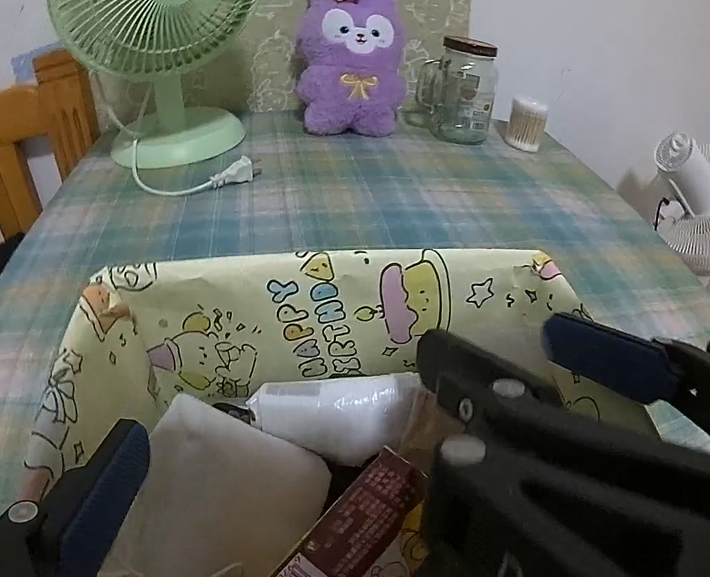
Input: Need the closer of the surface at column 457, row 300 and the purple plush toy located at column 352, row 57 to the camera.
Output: The surface at column 457, row 300 is nearer.
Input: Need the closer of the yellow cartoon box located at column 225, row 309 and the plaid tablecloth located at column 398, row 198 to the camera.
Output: The yellow cartoon box is nearer.
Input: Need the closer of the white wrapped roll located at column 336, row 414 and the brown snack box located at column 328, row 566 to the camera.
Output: The brown snack box is nearer.
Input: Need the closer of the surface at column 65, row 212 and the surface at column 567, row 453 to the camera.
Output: The surface at column 567, row 453 is nearer.
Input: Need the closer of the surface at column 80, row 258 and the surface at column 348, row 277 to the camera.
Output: The surface at column 348, row 277 is nearer.
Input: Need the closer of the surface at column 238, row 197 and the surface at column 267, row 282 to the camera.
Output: The surface at column 267, row 282 is nearer.
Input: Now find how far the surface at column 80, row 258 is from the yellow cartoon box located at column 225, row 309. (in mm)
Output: I'd say 224mm.
